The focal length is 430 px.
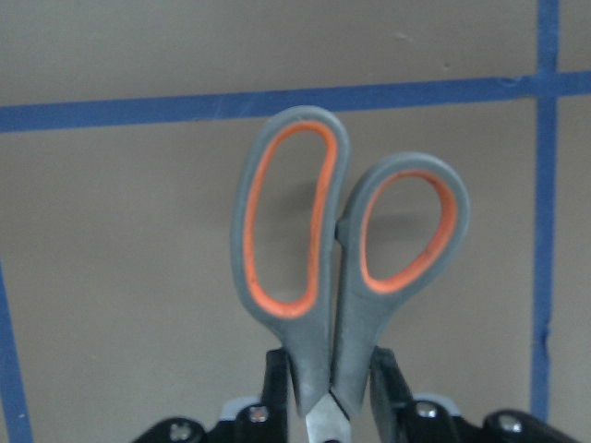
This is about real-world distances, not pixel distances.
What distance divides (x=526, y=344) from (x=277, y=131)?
15.3 centimetres

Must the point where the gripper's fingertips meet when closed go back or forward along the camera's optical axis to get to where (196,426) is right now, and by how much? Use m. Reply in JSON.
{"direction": "back", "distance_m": 0.053}

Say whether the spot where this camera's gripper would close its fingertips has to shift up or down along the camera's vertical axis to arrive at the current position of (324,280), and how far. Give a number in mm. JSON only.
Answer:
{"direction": "up", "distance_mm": 39}

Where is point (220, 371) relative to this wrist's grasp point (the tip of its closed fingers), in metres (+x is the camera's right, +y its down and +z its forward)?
(-0.045, 0.006, 0.025)

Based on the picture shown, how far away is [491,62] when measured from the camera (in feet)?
0.586

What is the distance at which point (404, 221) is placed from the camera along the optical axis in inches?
7.27

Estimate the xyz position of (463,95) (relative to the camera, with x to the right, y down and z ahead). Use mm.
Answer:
(70, -53, 179)

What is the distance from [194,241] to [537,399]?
0.177m

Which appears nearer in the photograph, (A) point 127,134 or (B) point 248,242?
(B) point 248,242

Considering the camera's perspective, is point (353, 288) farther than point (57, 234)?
No

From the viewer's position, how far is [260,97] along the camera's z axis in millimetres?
171

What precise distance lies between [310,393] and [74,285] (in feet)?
0.344

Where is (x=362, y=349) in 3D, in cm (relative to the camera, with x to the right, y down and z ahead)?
(2.2, 4.2, 14.4)

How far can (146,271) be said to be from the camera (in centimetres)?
17.7

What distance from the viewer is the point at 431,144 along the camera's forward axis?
7.13 inches

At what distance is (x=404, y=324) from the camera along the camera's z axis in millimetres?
192

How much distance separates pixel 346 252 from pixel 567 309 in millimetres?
128

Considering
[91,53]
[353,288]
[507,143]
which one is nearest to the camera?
[353,288]

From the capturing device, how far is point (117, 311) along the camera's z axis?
0.584 feet

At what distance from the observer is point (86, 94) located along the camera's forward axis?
165 mm

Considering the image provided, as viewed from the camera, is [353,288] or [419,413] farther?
[353,288]

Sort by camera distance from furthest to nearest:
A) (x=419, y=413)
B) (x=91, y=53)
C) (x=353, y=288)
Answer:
(x=91, y=53), (x=353, y=288), (x=419, y=413)

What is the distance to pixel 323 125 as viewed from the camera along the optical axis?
15.3 centimetres

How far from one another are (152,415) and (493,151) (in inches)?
7.34

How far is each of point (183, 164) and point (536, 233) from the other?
0.157 meters

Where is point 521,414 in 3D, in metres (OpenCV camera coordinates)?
(0.055, 0.047, 0.105)

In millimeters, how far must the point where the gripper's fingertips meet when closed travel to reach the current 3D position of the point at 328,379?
16
